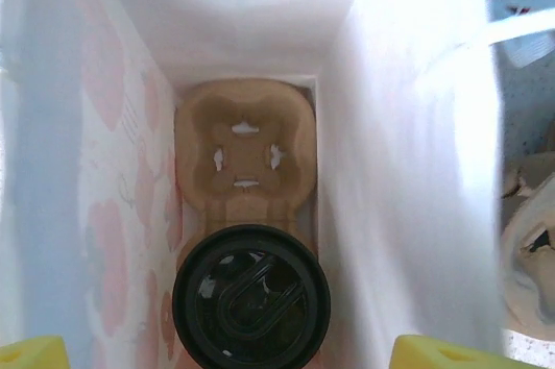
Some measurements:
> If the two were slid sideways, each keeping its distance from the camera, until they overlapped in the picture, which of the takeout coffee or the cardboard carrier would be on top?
the takeout coffee
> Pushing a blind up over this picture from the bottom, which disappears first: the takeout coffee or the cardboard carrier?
the takeout coffee
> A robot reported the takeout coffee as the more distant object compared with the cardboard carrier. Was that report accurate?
no
